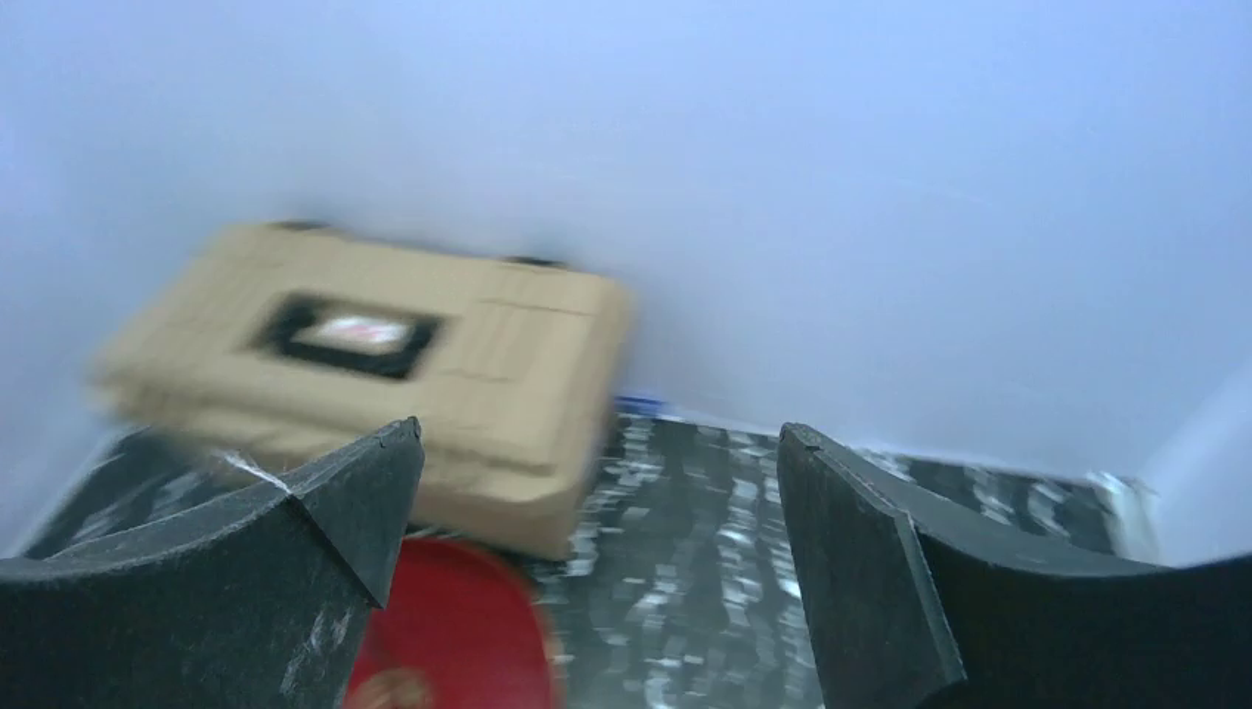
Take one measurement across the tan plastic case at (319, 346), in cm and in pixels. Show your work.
True span ≈ 42.3 cm
Endpoints: (157, 301), (603, 426)
Apparent span = √((603 - 157)² + (426 - 301)²) = 463 px
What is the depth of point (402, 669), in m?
0.574
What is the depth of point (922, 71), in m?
0.453
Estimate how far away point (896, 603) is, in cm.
8.5
